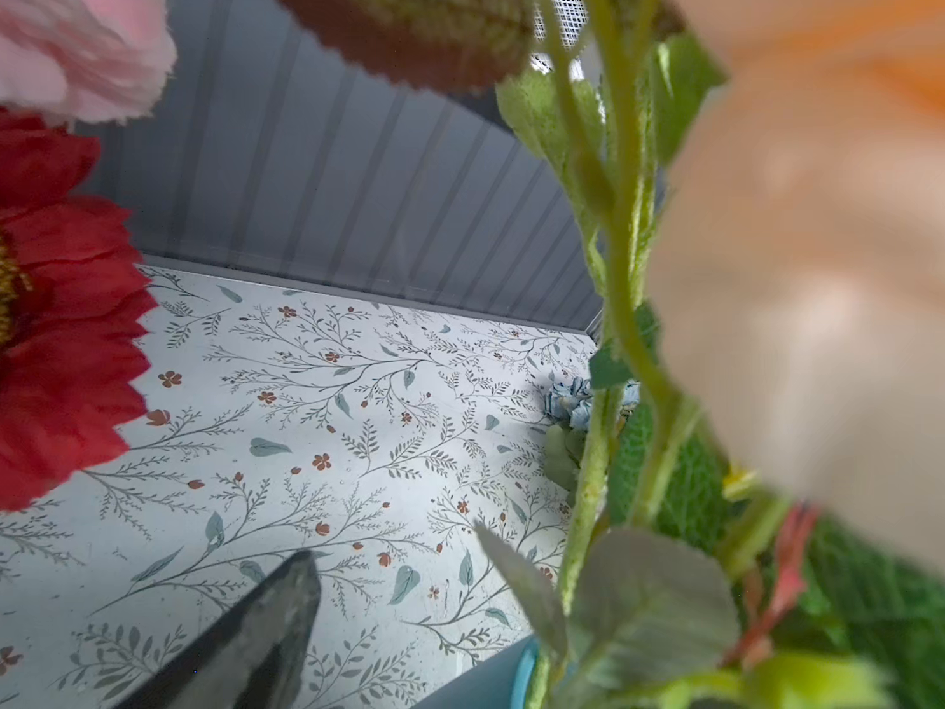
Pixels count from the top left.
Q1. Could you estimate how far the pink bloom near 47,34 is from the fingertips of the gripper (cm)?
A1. 14.7 cm, roughly.

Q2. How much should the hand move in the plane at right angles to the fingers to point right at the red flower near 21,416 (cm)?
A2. I'd say 10.4 cm left and 3.3 cm up.

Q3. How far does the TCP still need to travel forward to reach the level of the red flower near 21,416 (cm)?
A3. Looks like 1.1 cm.

